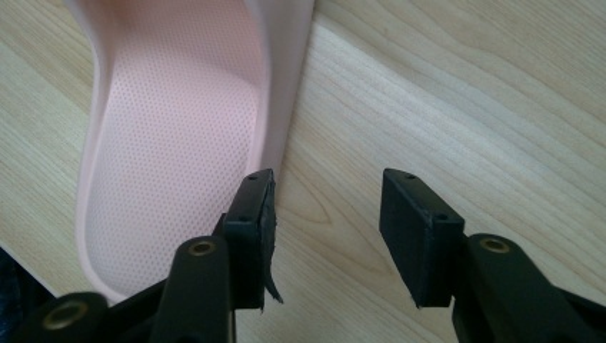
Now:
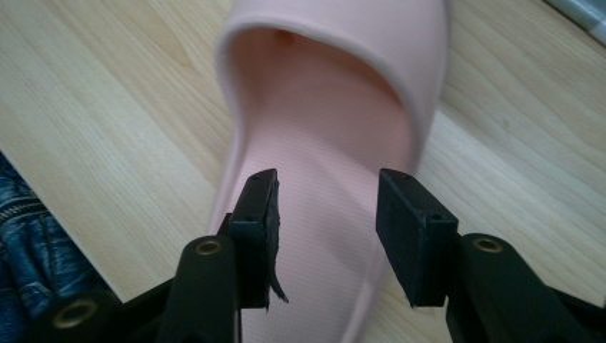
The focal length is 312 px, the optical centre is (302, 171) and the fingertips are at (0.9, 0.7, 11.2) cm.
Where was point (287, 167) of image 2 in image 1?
[158, 97]
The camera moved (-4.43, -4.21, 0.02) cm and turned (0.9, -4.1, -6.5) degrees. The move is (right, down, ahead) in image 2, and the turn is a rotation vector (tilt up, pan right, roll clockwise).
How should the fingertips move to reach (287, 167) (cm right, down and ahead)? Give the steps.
Same point in image 1: (158, 97)
Lens distortion: small
With the camera's turn undone = (158, 97) rotated by (-0.9, 4.1, 6.5) degrees = (193, 90)
Parallax in x = 193 - 287 = -94 px
Pixels from centre = 193 - 302 = -109 px
Depth = (focal length * move right - pixels from centre * move ahead) / parallax = (312 * (-4.43) - (-109) * 0.02) / (-94) = (-1382.16 - (-2.18)) / (-94) = -1379.98 / (-94) = 14.7 cm
Right of the camera = (x - centre x) * depth / focal length = (287 - 302) * 14.7 / 312 = -0.7 cm
Down from the camera = (y - centre y) * depth / focal length = (167 - 171) * 14.7 / 312 = -0.2 cm
Offset = (right, down, depth) - fingertips = (-0.7, -0.2, 14.7) - (0.9, 0.7, 11.2) = (-1.6, -0.9, 3.5) cm
Would the fingertips close on that exact spot? no
